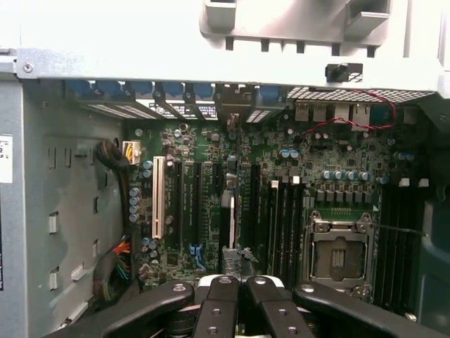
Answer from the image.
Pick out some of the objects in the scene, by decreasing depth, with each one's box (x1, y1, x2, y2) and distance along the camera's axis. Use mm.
black memory slot: [285, 185, 303, 289]; 302 mm
black memory slot: [382, 188, 401, 310]; 301 mm
black memory slot: [279, 184, 295, 283]; 300 mm
black memory slot: [245, 165, 261, 249]; 300 mm
black memory slot: [274, 182, 286, 278]; 299 mm
black memory slot: [191, 163, 202, 245]; 299 mm
black memory slot: [374, 185, 397, 306]; 298 mm
green motherboard: [127, 111, 428, 298]; 297 mm
blue capacitor: [375, 177, 389, 184]; 296 mm
black memory slot: [172, 162, 184, 249]; 294 mm
black memory slot: [212, 163, 224, 196]; 294 mm
blue capacitor: [143, 161, 153, 170]; 292 mm
blue capacitor: [280, 149, 290, 158]; 290 mm
black memory slot: [265, 187, 280, 275]; 288 mm
white expansion slot: [152, 156, 165, 239]; 288 mm
black cable bundle: [96, 140, 130, 229]; 235 mm

